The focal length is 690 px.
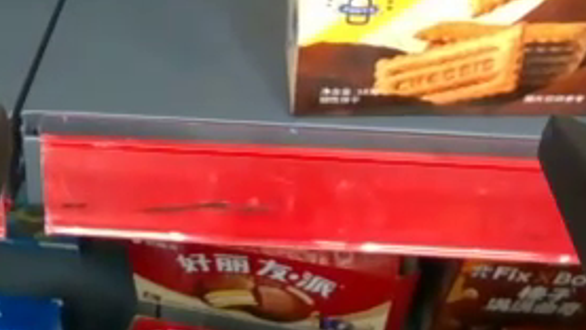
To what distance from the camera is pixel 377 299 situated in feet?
1.986

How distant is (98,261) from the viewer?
67.0cm

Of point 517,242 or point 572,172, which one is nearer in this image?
point 572,172

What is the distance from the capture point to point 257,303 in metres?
0.635

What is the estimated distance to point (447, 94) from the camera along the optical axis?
10.10 inches

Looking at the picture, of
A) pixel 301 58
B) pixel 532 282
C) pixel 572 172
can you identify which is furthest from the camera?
pixel 532 282

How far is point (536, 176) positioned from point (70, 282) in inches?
20.15

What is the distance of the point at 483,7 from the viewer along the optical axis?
0.227 meters

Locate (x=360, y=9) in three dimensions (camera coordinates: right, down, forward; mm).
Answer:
(21, -50, 222)

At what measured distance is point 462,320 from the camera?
0.599 metres

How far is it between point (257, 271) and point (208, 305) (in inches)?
2.96

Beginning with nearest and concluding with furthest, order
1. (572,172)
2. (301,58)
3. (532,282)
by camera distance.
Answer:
(572,172) < (301,58) < (532,282)

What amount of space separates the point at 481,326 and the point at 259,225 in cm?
39.9

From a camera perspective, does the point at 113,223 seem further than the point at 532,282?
No

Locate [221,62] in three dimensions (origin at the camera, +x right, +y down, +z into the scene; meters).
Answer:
(-0.030, -0.042, 0.281)

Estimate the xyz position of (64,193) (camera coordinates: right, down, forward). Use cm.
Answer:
(-8.6, 1.1, 25.2)

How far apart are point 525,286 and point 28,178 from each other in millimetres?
428

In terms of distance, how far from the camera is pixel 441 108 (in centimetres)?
26.2

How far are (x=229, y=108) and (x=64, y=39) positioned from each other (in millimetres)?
84

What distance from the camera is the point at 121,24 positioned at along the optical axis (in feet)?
0.972

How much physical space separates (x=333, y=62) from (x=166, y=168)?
71 millimetres

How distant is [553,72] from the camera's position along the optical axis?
0.836 feet
